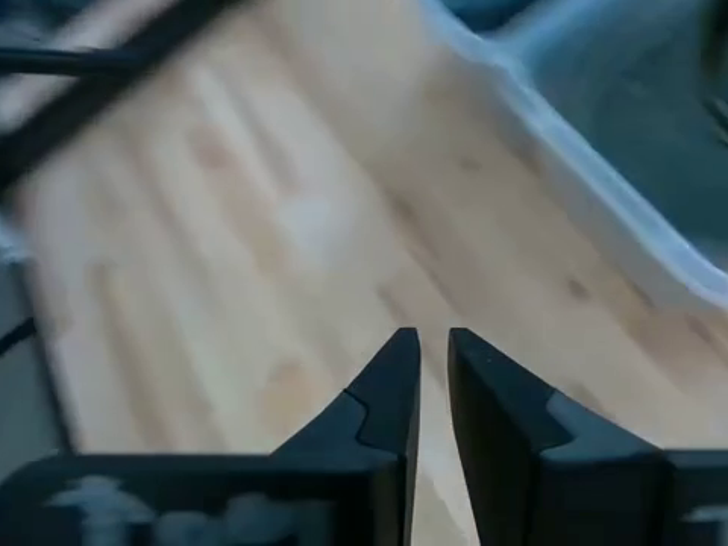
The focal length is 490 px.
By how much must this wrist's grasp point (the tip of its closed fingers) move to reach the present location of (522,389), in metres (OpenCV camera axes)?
(0.007, 0.000, -0.033)

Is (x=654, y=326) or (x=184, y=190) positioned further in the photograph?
(x=184, y=190)

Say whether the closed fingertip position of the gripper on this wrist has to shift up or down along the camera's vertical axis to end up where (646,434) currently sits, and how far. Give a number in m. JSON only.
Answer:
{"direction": "down", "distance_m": 0.089}

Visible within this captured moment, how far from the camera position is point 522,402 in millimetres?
71

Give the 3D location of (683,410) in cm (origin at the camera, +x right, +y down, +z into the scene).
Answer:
(21.1, 9.1, 31.1)

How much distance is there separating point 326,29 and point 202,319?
0.321m

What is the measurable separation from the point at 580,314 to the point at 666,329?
57mm

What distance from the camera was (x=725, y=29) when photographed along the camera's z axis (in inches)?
14.60

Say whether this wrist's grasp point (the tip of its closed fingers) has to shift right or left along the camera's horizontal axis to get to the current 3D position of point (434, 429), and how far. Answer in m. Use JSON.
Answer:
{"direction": "right", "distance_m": 0.035}

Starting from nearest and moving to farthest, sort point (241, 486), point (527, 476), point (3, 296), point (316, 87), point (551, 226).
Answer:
1. point (241, 486)
2. point (527, 476)
3. point (551, 226)
4. point (316, 87)
5. point (3, 296)

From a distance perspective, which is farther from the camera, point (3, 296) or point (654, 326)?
point (3, 296)

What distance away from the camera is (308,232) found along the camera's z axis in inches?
17.85

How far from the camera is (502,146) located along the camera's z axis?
1.348 ft

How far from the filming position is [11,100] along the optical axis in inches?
25.53

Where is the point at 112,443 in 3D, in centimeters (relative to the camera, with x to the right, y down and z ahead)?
(-22.7, 15.5, 46.2)

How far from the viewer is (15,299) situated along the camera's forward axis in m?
0.562

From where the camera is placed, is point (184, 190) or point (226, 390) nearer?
point (226, 390)

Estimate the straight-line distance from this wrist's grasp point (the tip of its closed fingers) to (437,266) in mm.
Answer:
296

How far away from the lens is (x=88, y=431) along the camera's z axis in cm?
47.6

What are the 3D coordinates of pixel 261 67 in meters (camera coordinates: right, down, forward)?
(-0.108, -0.220, 0.535)

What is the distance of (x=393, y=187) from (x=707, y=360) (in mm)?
272

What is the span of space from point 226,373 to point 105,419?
133 millimetres

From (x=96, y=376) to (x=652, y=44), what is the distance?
1.910 ft

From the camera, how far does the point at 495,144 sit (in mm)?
413

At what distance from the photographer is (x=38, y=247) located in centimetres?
57.4

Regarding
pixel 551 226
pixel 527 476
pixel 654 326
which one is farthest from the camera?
pixel 551 226

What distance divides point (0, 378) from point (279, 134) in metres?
0.387
